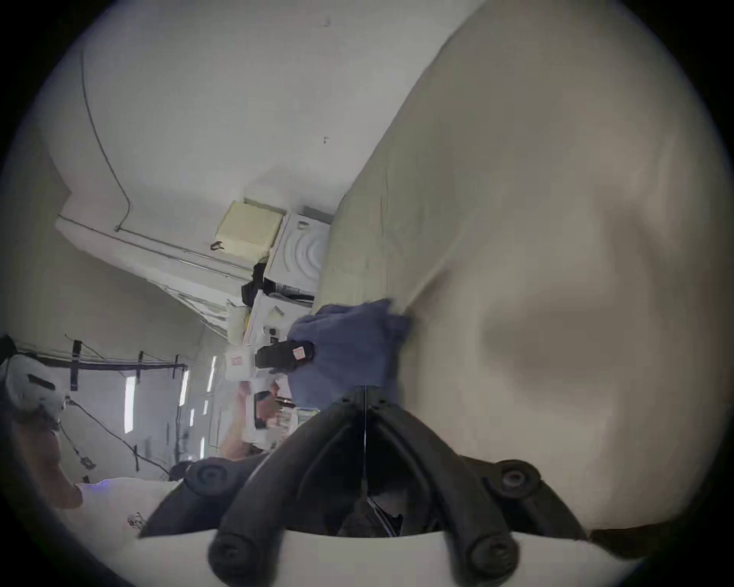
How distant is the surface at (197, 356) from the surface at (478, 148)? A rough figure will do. 654 cm
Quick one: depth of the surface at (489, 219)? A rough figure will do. 17 cm
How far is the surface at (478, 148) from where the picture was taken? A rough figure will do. 20 cm
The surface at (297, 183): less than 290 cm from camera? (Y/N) Y
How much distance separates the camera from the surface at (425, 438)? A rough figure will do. 6 cm
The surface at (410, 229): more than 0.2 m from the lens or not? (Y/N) Y
